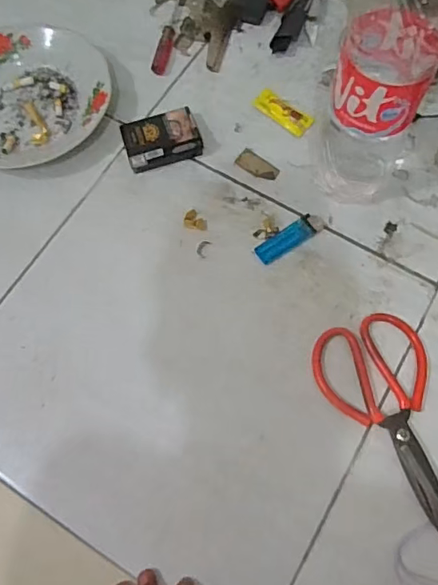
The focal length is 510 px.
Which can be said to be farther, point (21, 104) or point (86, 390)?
point (21, 104)

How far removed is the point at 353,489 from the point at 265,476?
8.5cm

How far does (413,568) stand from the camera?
1.521 feet

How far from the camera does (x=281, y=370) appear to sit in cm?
52.8

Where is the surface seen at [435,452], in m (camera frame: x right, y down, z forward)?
(0.211, 0.156, 0.500)

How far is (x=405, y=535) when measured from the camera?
474 millimetres

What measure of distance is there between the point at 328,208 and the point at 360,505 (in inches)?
12.40

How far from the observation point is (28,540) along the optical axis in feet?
1.60

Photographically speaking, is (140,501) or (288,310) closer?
(140,501)

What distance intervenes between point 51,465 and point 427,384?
0.39 m

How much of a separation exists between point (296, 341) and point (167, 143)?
0.885 ft

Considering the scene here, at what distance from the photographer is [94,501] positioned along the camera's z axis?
0.50m

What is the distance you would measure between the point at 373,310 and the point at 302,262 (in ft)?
0.30

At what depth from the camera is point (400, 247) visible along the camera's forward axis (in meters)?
0.57

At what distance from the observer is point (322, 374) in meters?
0.53

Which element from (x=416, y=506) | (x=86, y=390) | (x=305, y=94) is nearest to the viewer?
(x=416, y=506)

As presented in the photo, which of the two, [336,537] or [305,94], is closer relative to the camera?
[336,537]

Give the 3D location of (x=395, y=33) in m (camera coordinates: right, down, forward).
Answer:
(0.161, -0.236, 0.460)

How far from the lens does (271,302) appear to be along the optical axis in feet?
1.83

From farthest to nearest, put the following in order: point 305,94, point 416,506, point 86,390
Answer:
point 305,94 > point 86,390 > point 416,506

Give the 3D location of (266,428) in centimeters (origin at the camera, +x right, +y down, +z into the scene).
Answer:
(4.7, 13.4, 51.0)

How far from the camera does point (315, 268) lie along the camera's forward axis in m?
0.57

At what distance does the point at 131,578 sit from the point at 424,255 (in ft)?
1.44
